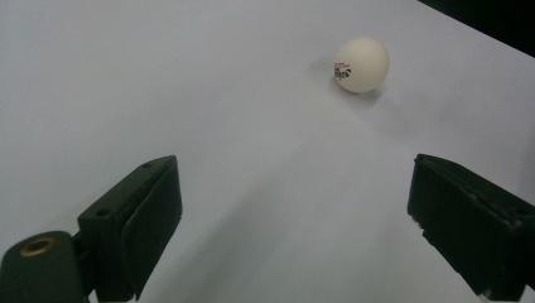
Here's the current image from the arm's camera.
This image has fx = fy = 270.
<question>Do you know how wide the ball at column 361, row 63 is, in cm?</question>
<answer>3.9 centimeters.</answer>
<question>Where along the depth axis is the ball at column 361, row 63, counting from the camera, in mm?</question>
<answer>190 millimeters.</answer>
